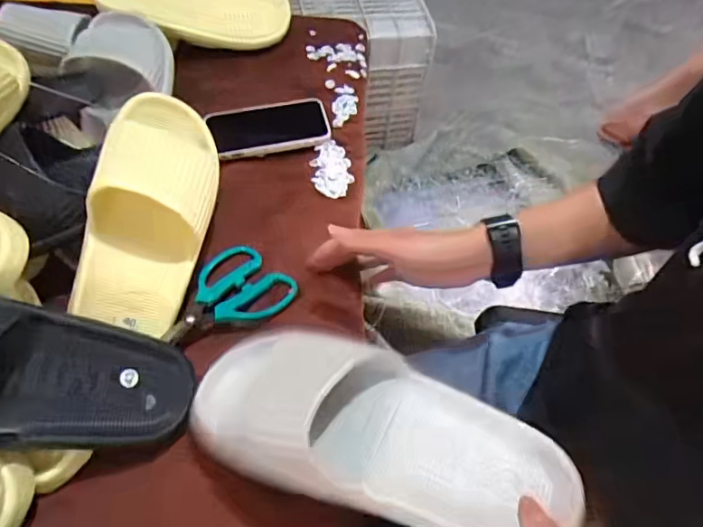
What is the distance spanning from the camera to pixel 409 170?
104.4 cm

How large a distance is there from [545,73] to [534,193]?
0.684 metres

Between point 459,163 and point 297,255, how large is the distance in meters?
0.666

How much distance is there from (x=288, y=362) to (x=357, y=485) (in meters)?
0.100

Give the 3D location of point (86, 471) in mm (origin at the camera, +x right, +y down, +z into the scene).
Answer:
(-206, 161, 395)

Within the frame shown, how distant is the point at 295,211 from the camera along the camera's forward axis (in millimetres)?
551

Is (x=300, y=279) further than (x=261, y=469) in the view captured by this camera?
Yes

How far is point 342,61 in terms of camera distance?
707 millimetres

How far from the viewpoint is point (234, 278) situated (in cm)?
49.5

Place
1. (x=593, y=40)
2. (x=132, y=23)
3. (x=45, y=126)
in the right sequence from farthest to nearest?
(x=593, y=40) > (x=132, y=23) > (x=45, y=126)

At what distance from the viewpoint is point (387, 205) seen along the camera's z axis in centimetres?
94.8

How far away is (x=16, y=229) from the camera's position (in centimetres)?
40.1

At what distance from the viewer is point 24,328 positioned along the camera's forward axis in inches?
14.30

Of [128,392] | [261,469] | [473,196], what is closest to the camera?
[261,469]

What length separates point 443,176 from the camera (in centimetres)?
106.3

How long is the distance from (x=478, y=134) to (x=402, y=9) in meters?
0.321

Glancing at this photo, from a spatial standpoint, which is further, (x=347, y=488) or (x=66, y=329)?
(x=66, y=329)

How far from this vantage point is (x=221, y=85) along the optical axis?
25.56 inches

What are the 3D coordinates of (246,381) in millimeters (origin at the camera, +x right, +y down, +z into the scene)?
(-79, 88, 384)

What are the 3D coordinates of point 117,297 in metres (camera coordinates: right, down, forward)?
(-0.205, 0.030, 0.441)

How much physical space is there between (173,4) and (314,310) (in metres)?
0.466

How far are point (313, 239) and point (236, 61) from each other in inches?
12.65

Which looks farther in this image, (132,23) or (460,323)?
(460,323)
